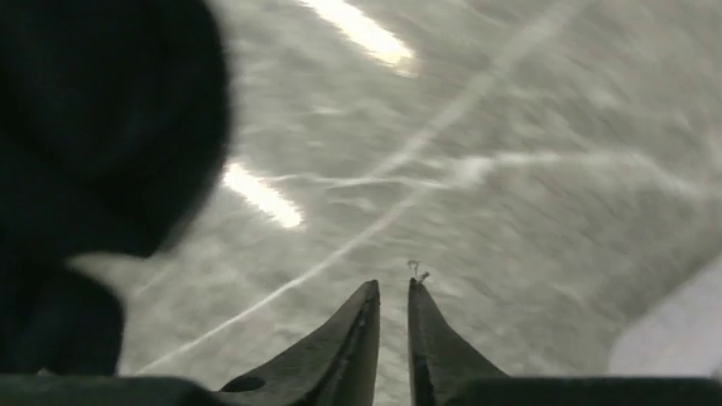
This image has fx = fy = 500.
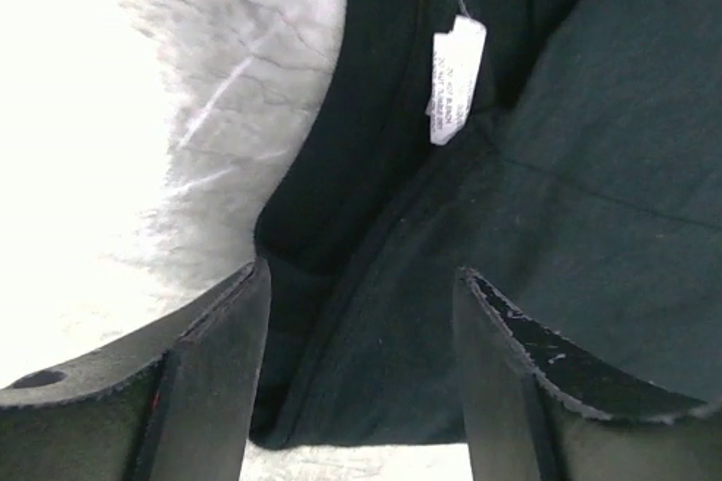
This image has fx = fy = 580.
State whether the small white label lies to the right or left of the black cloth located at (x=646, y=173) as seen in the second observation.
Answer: Left.
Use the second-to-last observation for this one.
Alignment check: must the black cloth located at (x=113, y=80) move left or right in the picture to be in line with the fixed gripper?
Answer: Right.
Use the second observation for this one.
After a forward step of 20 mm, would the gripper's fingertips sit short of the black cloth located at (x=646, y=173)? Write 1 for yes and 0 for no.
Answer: 1
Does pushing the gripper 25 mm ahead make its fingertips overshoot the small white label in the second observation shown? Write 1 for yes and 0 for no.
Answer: 0
